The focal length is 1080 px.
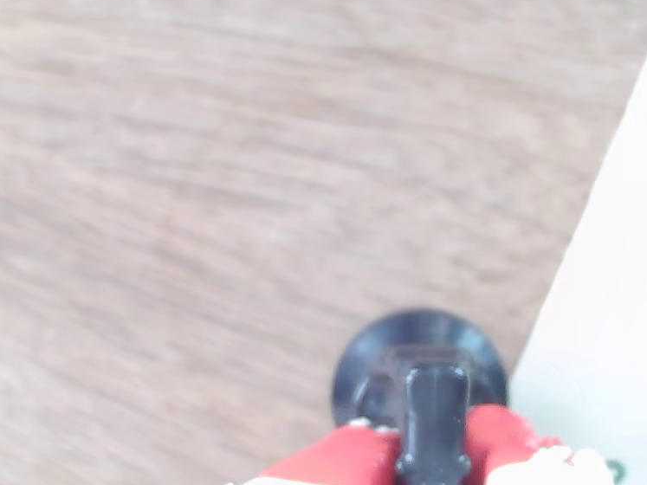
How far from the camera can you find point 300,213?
14.6 cm

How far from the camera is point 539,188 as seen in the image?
14.3 cm

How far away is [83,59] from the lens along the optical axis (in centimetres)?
15.2

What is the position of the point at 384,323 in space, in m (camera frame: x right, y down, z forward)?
(0.008, 0.011, 0.140)

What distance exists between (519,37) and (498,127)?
0.014 meters

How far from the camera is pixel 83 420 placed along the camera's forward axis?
14.5cm

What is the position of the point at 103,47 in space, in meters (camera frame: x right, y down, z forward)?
(-0.032, -0.029, 0.152)

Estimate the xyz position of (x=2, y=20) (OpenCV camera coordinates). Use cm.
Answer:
(-4.9, -3.4, 15.4)

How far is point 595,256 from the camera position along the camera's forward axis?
140 millimetres

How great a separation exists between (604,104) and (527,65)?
0.012m

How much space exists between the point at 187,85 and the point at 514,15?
1.86 inches

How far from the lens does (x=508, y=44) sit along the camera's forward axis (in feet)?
0.481

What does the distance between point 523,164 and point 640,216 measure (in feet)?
0.058

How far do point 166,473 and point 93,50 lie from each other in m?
0.062

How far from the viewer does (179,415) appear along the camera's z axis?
0.471ft

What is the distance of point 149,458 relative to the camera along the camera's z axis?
14.3 centimetres

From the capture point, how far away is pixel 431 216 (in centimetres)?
14.4
